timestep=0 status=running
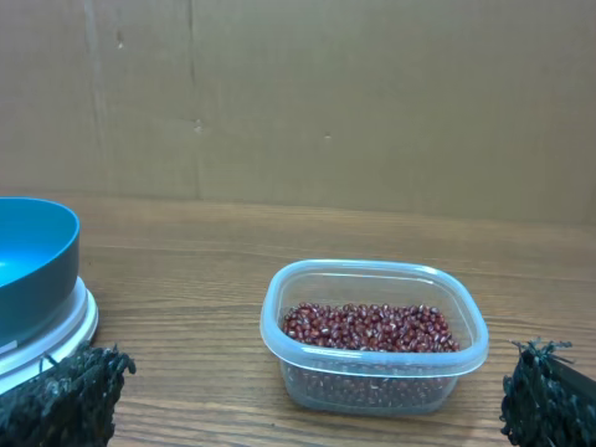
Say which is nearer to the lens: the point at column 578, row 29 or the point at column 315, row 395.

The point at column 315, row 395

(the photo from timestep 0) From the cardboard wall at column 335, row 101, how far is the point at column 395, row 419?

About 42.0 centimetres

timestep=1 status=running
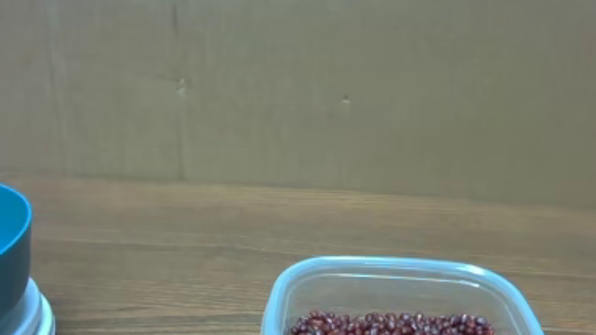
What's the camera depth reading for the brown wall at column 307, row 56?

About 58.3 centimetres

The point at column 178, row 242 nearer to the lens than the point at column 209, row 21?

Yep

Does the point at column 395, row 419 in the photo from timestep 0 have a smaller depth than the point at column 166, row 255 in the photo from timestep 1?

Yep

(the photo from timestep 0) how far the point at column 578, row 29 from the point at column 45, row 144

About 76.9 centimetres

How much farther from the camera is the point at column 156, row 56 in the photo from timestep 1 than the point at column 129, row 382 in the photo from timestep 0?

28.1 centimetres

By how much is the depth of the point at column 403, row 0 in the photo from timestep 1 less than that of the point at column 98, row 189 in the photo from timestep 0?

9.3 centimetres

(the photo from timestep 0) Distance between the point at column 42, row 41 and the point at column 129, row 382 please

About 49.3 centimetres

